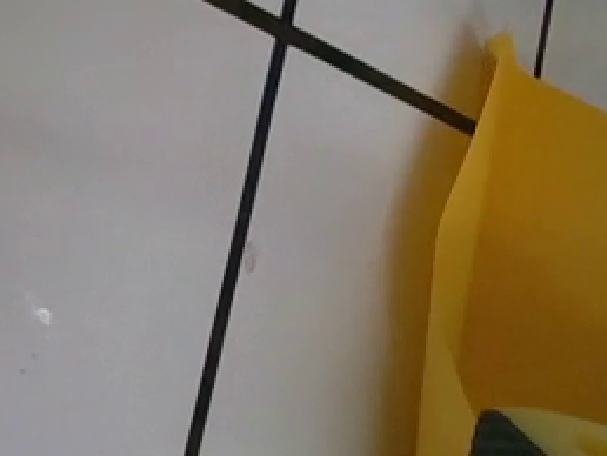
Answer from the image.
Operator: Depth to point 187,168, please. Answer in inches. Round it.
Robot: 7 in or so.
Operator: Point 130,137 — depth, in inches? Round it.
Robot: Point 130,137 sits about 6 in away.
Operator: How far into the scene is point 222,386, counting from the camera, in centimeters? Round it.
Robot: I'd say 18 cm.
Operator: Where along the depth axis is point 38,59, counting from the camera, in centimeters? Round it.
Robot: Around 14 cm.
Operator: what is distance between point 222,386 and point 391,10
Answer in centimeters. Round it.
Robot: Somewhere around 9 cm.
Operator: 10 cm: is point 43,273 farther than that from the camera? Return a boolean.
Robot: True
